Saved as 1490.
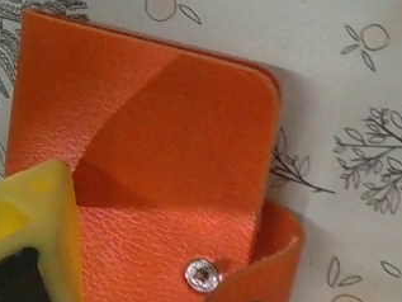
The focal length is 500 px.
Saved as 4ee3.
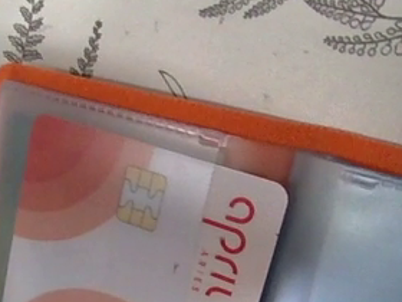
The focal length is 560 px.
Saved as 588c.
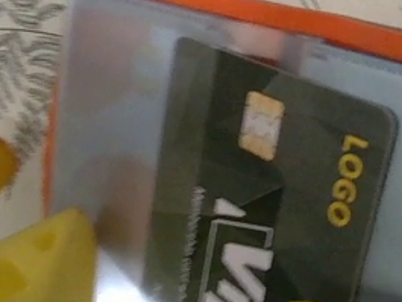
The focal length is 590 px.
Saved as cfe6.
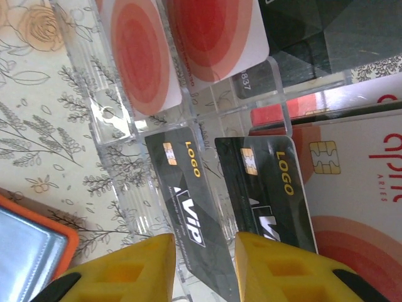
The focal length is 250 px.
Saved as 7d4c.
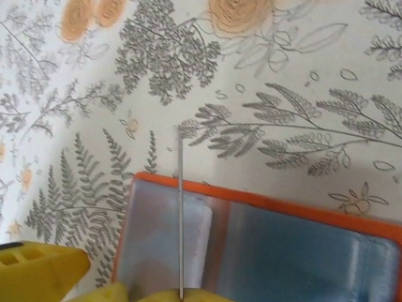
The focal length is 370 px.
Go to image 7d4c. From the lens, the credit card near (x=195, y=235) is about 16.3 centimetres away.
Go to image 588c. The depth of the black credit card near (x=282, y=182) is 10.7 centimetres.
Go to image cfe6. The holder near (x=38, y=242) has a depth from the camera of 14.5 centimetres.
